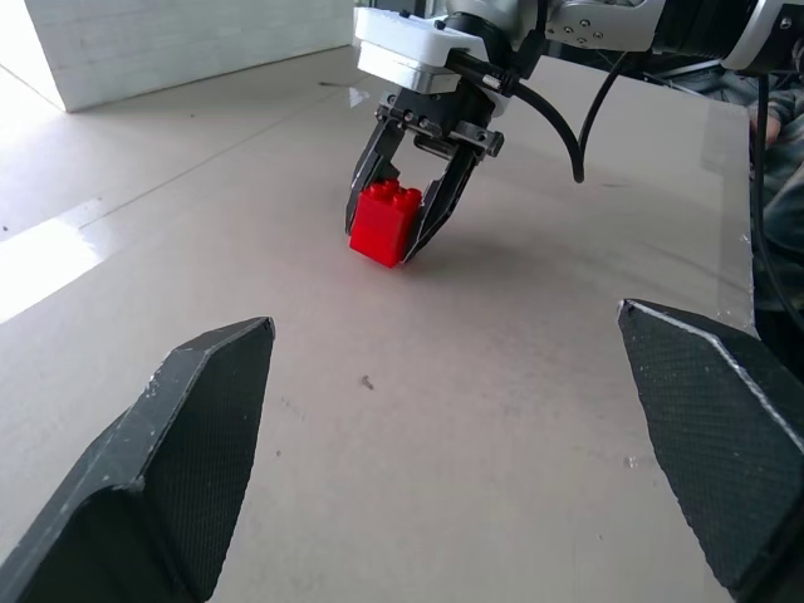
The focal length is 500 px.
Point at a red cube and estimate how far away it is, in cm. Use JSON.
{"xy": [387, 224], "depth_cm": 28.4}
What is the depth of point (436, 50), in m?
0.231
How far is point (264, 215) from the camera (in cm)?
33.8
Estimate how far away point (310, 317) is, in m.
0.270
